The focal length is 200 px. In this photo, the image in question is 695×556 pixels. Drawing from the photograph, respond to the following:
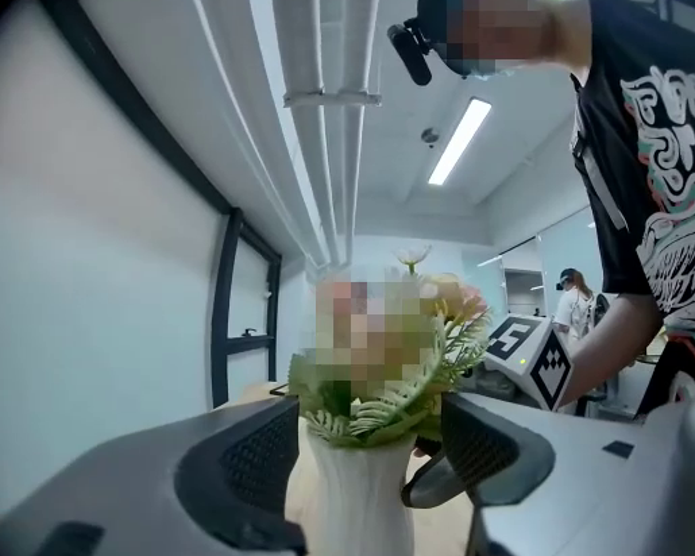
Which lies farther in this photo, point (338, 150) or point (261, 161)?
point (338, 150)

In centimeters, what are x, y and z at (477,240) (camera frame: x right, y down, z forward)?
(239.5, -75.0, 335.7)

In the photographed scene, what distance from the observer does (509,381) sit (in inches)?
4.91

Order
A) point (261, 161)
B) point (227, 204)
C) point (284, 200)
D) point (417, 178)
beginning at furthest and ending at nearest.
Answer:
point (417, 178) > point (284, 200) > point (227, 204) > point (261, 161)

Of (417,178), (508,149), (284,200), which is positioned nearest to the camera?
(284,200)

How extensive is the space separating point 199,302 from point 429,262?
315.4 cm

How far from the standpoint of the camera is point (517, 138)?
74.89 inches

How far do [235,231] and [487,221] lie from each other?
4.186 meters

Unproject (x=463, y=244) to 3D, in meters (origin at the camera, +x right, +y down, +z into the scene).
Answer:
(2.080, -0.643, 3.336)

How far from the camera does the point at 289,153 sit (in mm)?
1135

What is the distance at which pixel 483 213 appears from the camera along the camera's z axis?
11.480ft

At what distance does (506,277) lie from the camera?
322.0cm

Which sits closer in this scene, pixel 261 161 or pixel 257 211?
pixel 261 161

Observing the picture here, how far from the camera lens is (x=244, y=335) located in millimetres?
1546

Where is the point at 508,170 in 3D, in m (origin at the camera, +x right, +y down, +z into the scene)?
(2.450, -1.785, 2.480)

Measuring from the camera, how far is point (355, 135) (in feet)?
3.223

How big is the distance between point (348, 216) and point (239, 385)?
1662 mm

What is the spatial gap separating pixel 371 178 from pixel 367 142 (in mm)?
723

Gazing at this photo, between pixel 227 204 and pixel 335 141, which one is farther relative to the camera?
pixel 335 141

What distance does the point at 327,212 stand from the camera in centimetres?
176.6

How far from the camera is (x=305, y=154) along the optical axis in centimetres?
111.5

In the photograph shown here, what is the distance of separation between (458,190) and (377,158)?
1.606 m

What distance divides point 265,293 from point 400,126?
2.464 meters
